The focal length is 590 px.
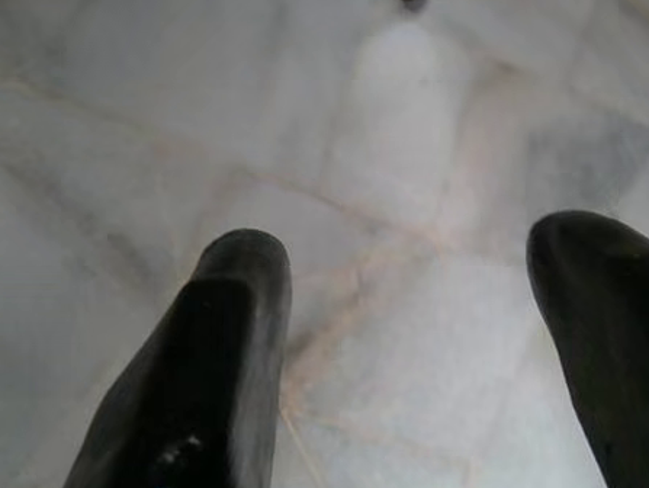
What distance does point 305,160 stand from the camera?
71.1 centimetres

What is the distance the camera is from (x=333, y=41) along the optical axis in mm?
760

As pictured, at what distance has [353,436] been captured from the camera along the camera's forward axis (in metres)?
0.660

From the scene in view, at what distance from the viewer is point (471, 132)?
748 millimetres

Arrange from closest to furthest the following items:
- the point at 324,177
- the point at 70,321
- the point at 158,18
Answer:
the point at 70,321 < the point at 324,177 < the point at 158,18

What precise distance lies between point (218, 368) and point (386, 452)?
645 millimetres

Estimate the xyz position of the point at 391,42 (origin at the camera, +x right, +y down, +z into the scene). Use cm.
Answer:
(8.9, -26.6, 76.7)

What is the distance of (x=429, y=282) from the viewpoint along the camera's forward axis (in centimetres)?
69.6

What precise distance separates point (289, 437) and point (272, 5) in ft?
1.803

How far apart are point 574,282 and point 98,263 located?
645 mm

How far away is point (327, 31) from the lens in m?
0.764

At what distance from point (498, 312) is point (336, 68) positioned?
367 millimetres

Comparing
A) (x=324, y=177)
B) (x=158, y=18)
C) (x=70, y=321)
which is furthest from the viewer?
(x=158, y=18)

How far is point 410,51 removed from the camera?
76.7cm

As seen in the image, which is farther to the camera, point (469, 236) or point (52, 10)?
point (52, 10)

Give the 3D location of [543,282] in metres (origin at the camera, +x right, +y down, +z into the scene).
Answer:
(0.036, 0.006, 0.096)

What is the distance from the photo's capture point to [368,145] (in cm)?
72.2

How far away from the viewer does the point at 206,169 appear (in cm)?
70.3

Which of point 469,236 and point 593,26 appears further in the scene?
point 593,26

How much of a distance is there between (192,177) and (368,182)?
21.0 cm

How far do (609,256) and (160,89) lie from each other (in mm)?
743

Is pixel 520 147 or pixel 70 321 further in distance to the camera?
pixel 520 147

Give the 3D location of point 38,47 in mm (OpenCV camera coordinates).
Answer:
(-376, -259, 774)
